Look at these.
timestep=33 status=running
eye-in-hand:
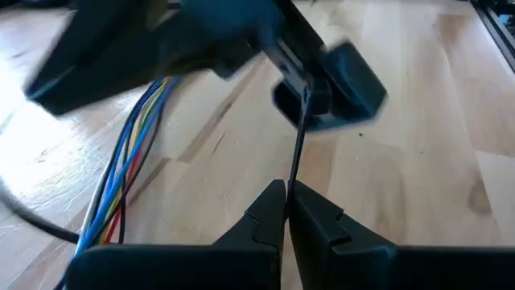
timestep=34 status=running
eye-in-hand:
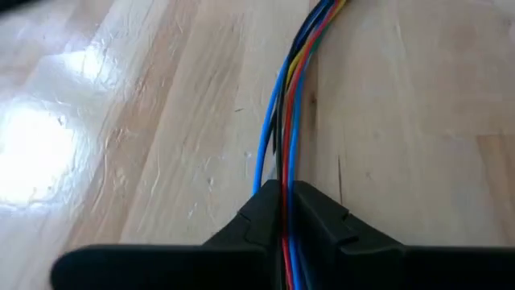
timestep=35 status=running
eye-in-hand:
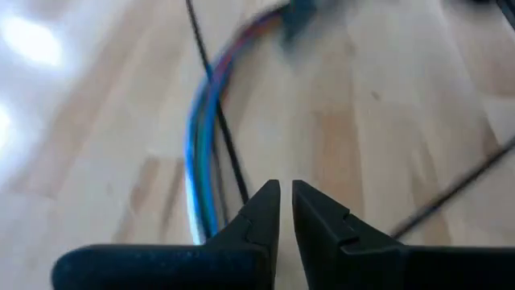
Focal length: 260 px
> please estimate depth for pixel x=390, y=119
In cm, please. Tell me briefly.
About 17.8 centimetres from the camera.
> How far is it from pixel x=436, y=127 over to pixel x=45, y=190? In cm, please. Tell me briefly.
Roughly 25.1 centimetres.
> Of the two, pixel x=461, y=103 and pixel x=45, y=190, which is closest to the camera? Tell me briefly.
Pretty sure it's pixel x=45, y=190.
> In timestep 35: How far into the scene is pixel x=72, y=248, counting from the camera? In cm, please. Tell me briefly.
Approximately 13.7 centimetres.
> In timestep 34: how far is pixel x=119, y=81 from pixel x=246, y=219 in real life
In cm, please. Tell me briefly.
I'd say 15.0 centimetres.
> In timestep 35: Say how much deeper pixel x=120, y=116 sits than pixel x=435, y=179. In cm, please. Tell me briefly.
by 3.0 centimetres
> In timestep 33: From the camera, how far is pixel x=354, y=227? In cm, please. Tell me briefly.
Looks like 6.5 centimetres.
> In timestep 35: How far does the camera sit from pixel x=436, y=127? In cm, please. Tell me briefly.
The camera is 17.3 centimetres from pixel x=436, y=127.
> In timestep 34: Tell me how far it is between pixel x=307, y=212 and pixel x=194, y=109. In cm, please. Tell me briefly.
That's roughly 9.2 centimetres.
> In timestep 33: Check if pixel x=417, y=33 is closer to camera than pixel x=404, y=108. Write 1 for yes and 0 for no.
0
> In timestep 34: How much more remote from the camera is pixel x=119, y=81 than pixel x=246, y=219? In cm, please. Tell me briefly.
Around 10.2 centimetres, I think.
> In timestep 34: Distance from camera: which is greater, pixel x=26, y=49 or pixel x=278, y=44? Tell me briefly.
Pixel x=26, y=49 is the more distant one.
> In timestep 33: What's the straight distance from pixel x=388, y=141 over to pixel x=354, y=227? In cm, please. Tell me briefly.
They're about 13.9 centimetres apart.
